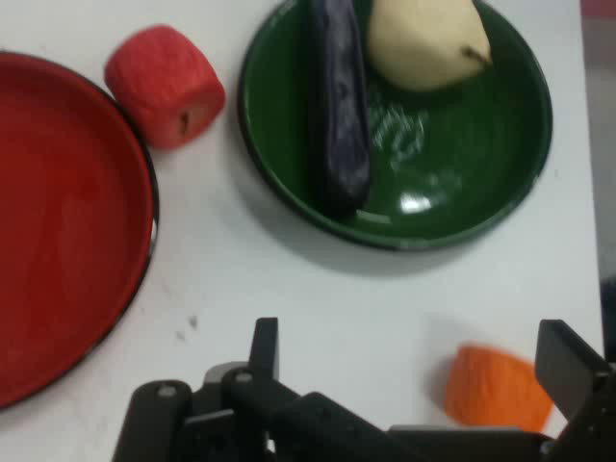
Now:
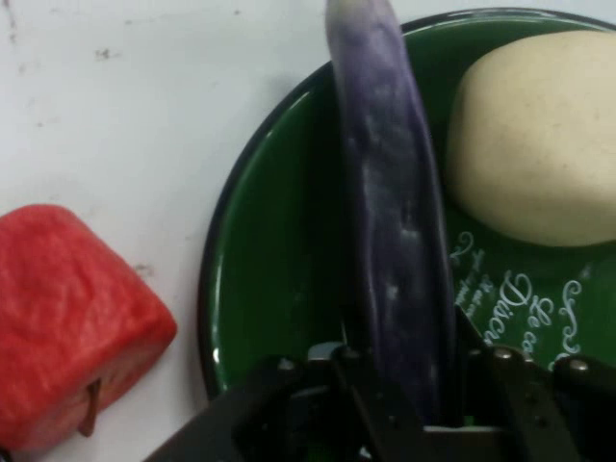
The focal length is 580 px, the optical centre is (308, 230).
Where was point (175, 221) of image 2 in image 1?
[222, 61]
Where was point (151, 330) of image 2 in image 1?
[219, 85]
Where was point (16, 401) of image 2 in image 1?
[162, 97]
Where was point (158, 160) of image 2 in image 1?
[214, 30]
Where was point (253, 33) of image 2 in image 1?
out of view
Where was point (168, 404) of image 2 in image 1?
[216, 143]
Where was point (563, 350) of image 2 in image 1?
[415, 136]
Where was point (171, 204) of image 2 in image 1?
[221, 52]
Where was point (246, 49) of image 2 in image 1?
out of view
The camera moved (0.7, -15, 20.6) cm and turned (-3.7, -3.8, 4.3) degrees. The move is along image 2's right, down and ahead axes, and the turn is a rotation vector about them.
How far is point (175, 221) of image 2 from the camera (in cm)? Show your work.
In image 1: (222, 61)
Lens distortion: small
With the camera's turn undone = (222, 61) rotated by (3.7, 3.8, -4.3) degrees = (246, 27)
Shift in y = 27 - 221 = -194 px
Pixels from centre = 27 - 230 = -203 px
Depth = (focal length * move down - pixels from centre * move ahead) / shift = (580 * (-15) - (-203) * 20.6) / (-194) = (-8700 - (-4181.8)) / (-194) = -4518.2 / (-194) = 23.3 cm
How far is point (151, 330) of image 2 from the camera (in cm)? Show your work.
In image 1: (219, 85)
Lens distortion: small
With the camera's turn undone = (219, 85) rotated by (3.7, 3.8, -4.3) degrees = (245, 52)
Shift in y = 52 - 330 = -278 px
Pixels from centre = 52 - 230 = -178 px
Depth = (focal length * move down - pixels from centre * move ahead) / shift = (580 * (-15) - (-178) * 20.6) / (-278) = (-8700 - (-3666.8)) / (-278) = -5033.2 / (-278) = 18.1 cm
